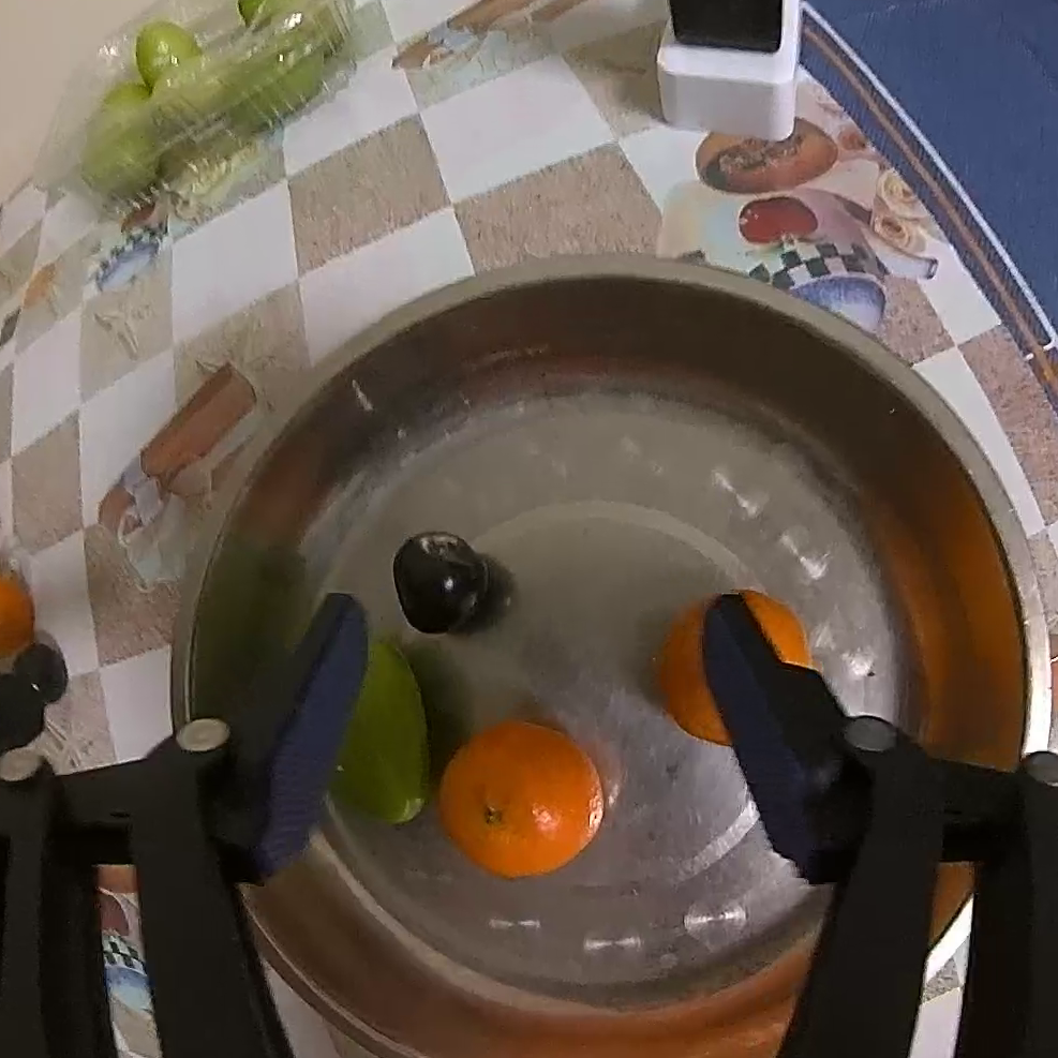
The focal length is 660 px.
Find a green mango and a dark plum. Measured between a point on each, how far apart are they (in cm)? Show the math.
Green mango: pixel (384, 731), depth ≈ 15.2 cm
Dark plum: pixel (440, 583), depth ≈ 16.8 cm
Difference across the image ≈ 3.9 cm
Depth difference = 16.8 − 15.2 = 1.6 cm
Distance = √(difference across the image² + depth difference²) = √(3.9² + 1.6²) = 4.2 cm
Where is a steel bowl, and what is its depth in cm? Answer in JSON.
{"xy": [909, 387], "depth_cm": 13.9}
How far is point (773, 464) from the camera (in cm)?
17.1
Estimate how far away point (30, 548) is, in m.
0.245
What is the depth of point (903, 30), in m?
0.209
